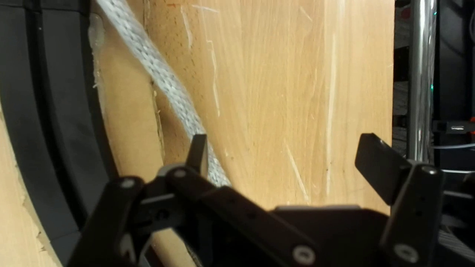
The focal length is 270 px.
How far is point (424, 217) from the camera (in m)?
0.082
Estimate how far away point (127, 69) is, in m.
0.231
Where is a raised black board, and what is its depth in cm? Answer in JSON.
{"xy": [66, 111], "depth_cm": 21.4}
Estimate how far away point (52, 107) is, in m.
0.216
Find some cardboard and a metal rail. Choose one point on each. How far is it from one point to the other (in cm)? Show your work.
Cardboard: pixel (130, 115), depth ~ 23.7 cm
Metal rail: pixel (421, 81), depth ~ 32.4 cm
Gap in the image plane ~ 31.5 cm
Depth gap = 32.4 - 23.7 = 8.7 cm
Straight-line distance = sqrt(gap in the image plane**2 + depth gap**2) = sqrt(31.5**2 + 8.7**2) = 32.7 cm
